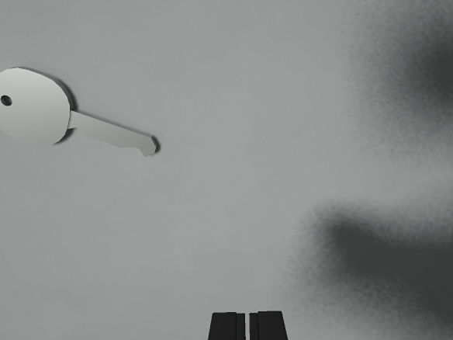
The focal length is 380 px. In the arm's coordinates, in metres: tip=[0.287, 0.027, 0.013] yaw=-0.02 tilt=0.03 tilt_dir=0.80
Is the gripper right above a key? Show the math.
Key: at (55, 113)
Going straight down, the gripper lands at: (240, 193)
Gap right in the image: about -0.069 m
Gap up in the image: about 0.038 m
Image right, in the arm's axes = (cos(yaw), sin(yaw)) = (cos(-0.02), sin(-0.02)) = (1.000, -0.020)
Image up, in the arm's axes = (-sin(yaw), cos(yaw)) = (0.020, 1.000)
Move = gap right * image right + gap up * image up = -0.069 * (1.000, -0.020) + 0.038 * (0.020, 1.000) = (-0.068, 0.039) m
Goal = tip + move = (0.287, 0.027) + (-0.068, 0.039) = (0.219, 0.066) m
Distance to move = sqrt((-0.068)^2 + 0.039^2) = 0.078 m
Lined up (within 0.02 m)? 0.078 >= 0.02, so no
